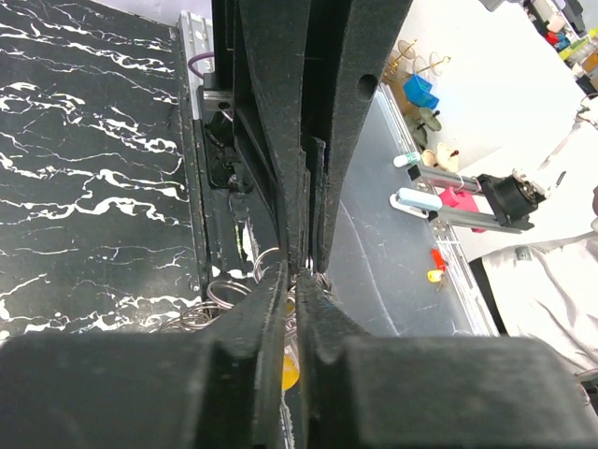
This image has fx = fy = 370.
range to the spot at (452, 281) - 29.0 inches
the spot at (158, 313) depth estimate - 15.7 inches
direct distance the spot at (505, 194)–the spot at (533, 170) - 4.6 inches
